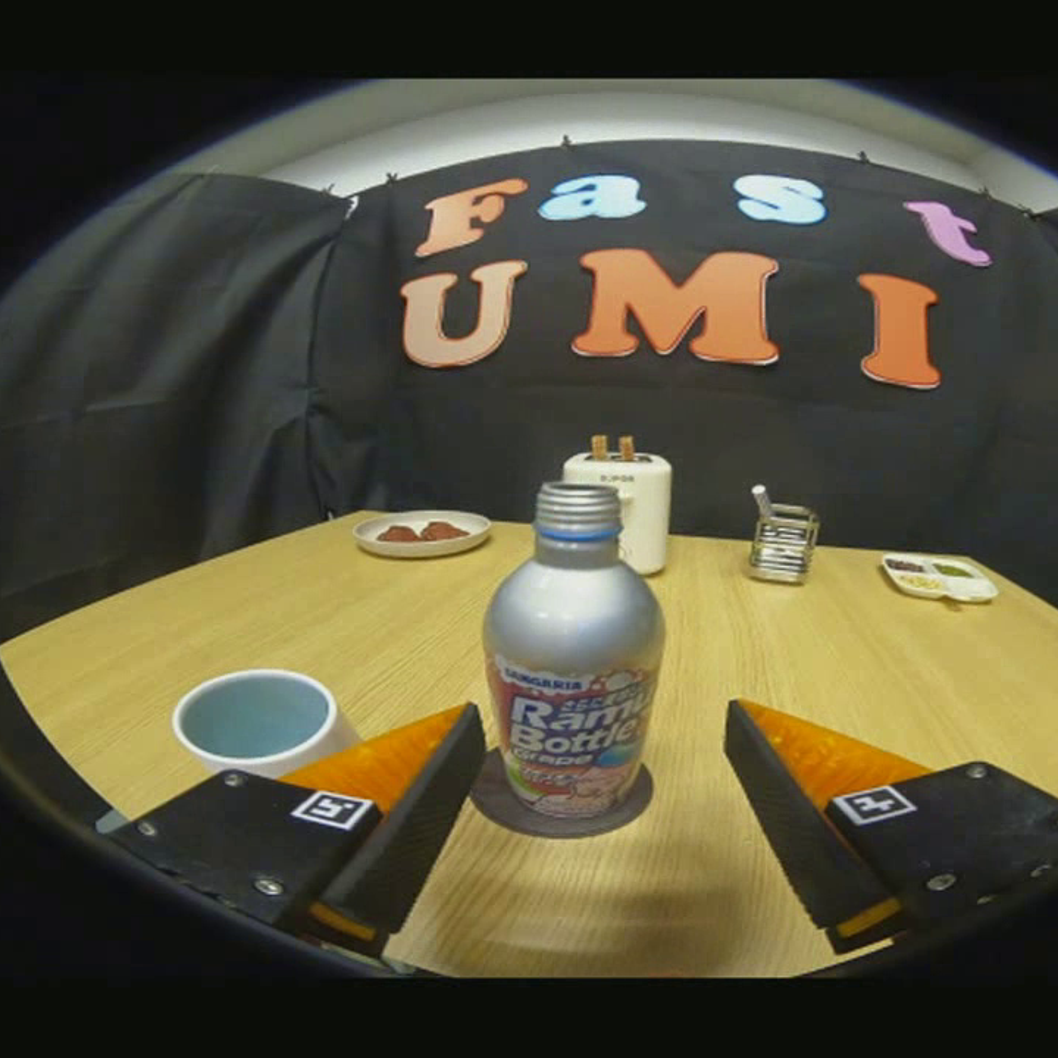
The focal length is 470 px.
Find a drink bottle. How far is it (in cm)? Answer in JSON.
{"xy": [573, 673], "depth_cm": 15.2}
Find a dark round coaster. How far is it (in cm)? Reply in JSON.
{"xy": [504, 807], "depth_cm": 20.0}
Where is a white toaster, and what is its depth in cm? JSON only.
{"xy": [637, 507], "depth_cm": 56.0}
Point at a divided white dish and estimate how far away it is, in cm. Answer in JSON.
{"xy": [939, 576], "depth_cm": 49.5}
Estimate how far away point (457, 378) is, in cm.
89.4
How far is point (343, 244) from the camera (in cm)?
88.5
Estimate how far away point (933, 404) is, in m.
0.63
